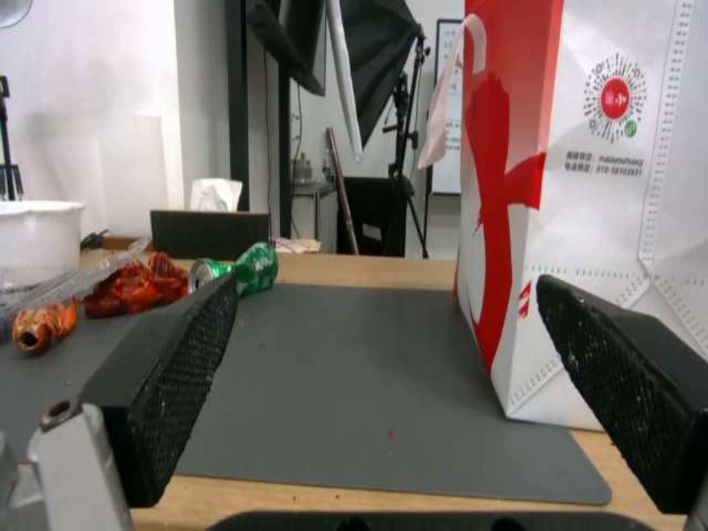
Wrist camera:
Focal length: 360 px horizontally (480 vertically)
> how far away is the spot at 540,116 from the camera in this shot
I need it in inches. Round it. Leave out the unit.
10
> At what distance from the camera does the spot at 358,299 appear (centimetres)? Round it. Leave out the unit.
57
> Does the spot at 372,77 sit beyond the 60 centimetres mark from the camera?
Yes
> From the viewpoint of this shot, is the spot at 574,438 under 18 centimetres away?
No
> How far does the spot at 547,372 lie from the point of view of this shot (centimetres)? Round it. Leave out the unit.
27
